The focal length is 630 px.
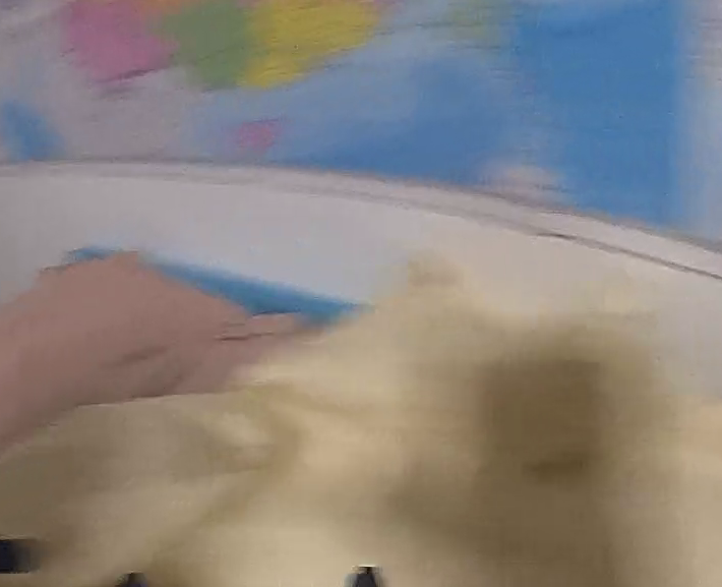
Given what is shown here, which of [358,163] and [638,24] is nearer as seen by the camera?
[638,24]

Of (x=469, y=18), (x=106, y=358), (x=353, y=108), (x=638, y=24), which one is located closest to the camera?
(x=638, y=24)

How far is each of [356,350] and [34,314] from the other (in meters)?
0.332

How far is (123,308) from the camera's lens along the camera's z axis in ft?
1.703

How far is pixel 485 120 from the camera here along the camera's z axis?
342 millimetres

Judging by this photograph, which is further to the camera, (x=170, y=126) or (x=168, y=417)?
(x=170, y=126)

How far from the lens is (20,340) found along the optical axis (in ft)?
1.628

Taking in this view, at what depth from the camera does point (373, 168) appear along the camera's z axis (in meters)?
0.407

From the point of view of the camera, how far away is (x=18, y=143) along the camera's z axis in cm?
63.3

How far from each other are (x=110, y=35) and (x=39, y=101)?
0.526 ft

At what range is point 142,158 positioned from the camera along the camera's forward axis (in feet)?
1.742

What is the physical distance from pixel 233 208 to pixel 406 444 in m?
0.256

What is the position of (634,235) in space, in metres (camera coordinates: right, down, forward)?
(0.150, -0.038, 0.326)

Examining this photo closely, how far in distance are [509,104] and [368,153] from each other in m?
0.107

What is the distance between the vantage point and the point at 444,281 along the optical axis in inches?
15.95

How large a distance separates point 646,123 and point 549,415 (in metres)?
0.157

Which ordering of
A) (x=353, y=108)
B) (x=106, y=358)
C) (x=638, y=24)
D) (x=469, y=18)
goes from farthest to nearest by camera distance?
(x=106, y=358) > (x=353, y=108) > (x=469, y=18) > (x=638, y=24)

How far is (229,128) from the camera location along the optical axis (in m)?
0.456

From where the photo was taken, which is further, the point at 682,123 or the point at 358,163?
the point at 358,163

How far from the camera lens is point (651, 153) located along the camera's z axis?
293 millimetres

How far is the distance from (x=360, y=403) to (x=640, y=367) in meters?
0.158

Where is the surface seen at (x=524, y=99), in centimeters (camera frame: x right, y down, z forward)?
(8.8, -10.5, 31.9)

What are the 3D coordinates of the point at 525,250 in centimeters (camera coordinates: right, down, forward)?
(9.9, -2.8, 37.7)
